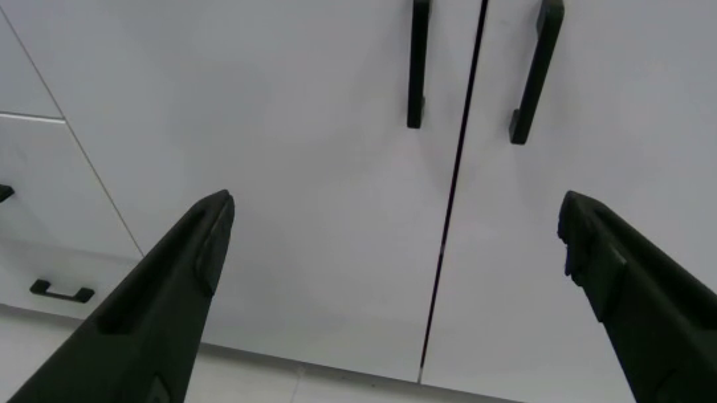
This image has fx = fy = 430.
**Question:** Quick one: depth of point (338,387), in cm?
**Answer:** about 71.3 centimeters

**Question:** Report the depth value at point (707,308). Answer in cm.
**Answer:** about 7.9 centimeters

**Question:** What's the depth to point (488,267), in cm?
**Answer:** about 45.3 centimeters

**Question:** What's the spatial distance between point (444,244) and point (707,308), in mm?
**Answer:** about 371 millimeters

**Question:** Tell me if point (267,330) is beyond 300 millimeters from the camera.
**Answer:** yes

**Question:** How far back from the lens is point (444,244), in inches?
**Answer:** about 17.6 inches

